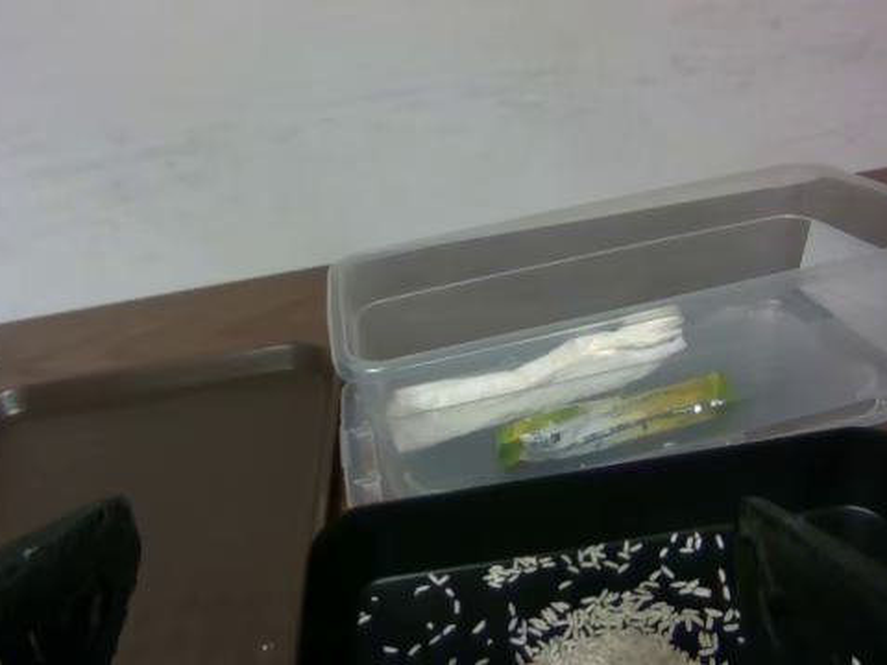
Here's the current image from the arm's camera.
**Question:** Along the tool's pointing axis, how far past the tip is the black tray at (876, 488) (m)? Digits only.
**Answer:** 0.14

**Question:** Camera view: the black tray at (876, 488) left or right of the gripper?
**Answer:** right

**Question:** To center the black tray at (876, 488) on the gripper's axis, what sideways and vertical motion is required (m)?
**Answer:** 0.20 to the right and 0.11 down

